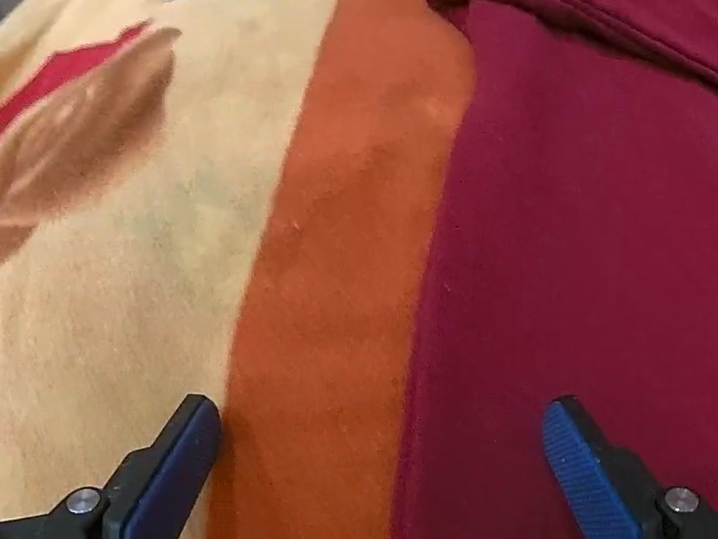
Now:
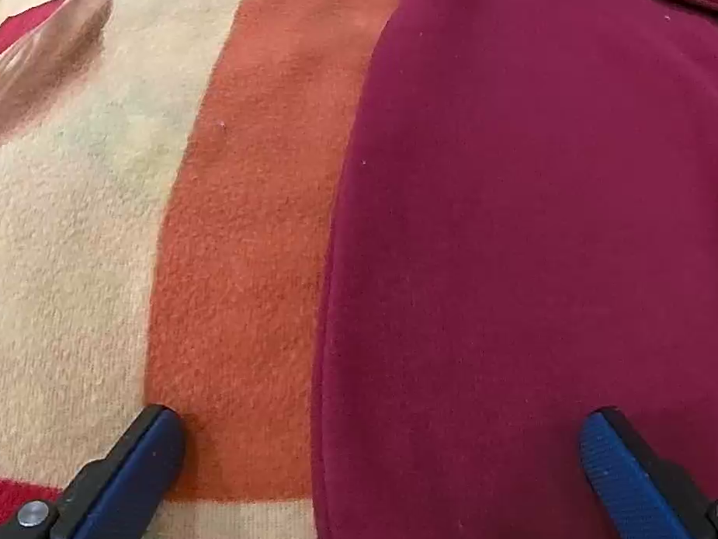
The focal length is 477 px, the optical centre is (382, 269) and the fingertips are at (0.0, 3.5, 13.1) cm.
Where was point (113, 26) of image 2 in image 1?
[175, 93]
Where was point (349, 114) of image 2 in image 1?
[428, 220]
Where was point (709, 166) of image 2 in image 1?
out of view
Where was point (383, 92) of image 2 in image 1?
[461, 199]
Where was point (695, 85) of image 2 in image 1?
out of view
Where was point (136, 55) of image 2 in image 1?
[202, 131]
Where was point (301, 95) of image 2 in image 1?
[378, 194]
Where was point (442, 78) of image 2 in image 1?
[519, 187]
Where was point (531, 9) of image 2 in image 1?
[600, 107]
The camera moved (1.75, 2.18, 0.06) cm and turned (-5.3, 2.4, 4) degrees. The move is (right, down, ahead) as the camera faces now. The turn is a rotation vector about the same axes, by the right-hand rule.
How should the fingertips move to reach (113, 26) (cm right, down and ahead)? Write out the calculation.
In image 1: (175, 93)
Lens distortion: too large to triangulate
Depth ≈ 15.3 cm
Right of the camera ≈ -10.9 cm
Down from the camera ≈ -9.9 cm
From the fingertips = (right, down, depth) - fingertips = (-10.9, -9.9, 15.3) - (0.0, 3.5, 13.1) = (-10.9, -13.4, 2.2) cm
Between the fingers? no
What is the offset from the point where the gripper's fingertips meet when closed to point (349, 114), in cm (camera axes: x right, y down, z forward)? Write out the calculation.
In image 1: (428, 220)
Lens distortion: too large to triangulate
Depth ≈ 15.4 cm
Right of the camera ≈ -1.1 cm
Down from the camera ≈ -5.2 cm
From the fingertips = (right, down, depth) - fingertips = (-1.1, -5.2, 15.4) - (0.0, 3.5, 13.1) = (-1.1, -8.7, 2.3) cm
Between the fingers? no
